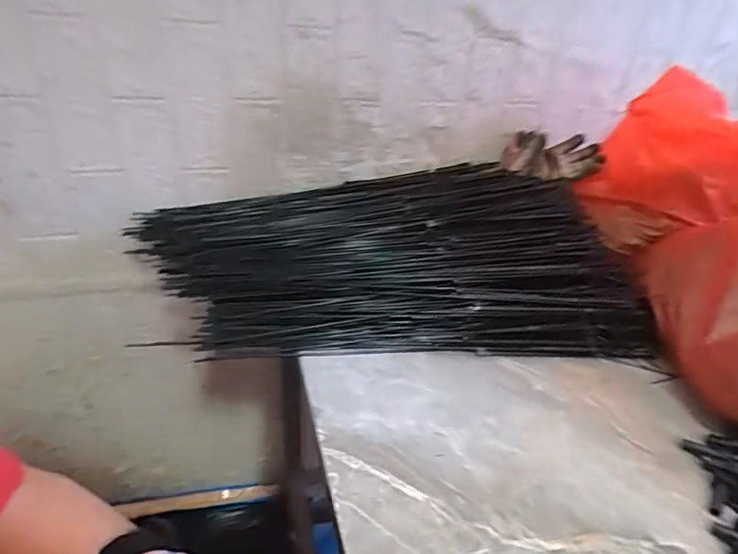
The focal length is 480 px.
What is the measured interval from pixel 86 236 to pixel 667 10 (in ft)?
3.16

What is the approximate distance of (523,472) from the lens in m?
0.42

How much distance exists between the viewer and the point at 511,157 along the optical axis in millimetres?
794

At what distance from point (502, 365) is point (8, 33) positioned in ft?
2.35

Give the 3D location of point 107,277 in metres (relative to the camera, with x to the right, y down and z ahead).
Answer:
(-0.417, 0.001, 0.770)

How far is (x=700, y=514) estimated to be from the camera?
397mm

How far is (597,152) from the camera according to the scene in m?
0.76

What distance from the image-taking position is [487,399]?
19.19 inches

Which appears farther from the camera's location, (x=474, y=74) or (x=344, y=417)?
(x=474, y=74)

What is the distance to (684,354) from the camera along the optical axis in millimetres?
496

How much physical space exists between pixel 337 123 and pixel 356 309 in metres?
0.33

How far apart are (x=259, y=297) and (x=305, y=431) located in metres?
0.55

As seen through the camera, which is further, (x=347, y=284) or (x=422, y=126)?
(x=422, y=126)

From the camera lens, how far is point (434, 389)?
0.50m

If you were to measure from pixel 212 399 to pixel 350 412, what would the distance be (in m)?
0.59

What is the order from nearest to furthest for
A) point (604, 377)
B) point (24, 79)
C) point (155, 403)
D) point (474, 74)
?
point (604, 377) < point (24, 79) < point (474, 74) < point (155, 403)

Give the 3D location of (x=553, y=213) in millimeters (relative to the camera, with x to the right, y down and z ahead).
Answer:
(265, -91, 689)

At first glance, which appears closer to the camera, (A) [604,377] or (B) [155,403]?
(A) [604,377]

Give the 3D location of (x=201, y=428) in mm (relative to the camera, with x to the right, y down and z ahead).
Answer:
(-342, 309, 984)

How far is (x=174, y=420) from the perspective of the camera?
95.7 cm

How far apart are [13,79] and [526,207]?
0.69 m

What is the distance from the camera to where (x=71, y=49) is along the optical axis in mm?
614

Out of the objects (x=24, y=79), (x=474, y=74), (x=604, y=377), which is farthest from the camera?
(x=474, y=74)
